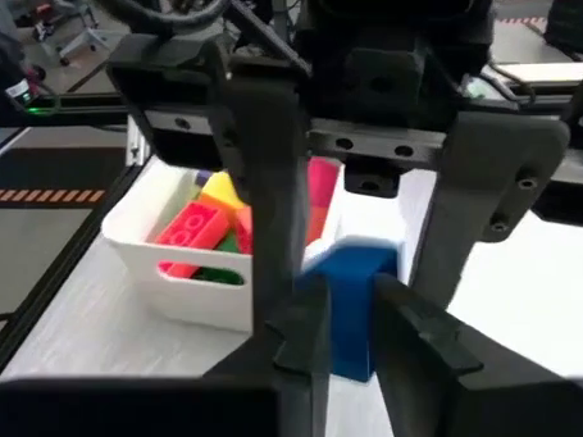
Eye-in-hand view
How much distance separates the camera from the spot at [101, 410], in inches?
I'd say 1.4 inches.
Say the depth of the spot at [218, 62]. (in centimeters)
13.5 centimeters from the camera.
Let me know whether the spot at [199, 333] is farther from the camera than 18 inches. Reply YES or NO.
NO
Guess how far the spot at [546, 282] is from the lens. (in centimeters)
Roughly 30.9 centimeters.
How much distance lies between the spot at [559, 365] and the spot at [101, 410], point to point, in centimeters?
Around 29.7 centimeters, point to point.
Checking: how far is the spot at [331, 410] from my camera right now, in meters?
About 0.245 meters.
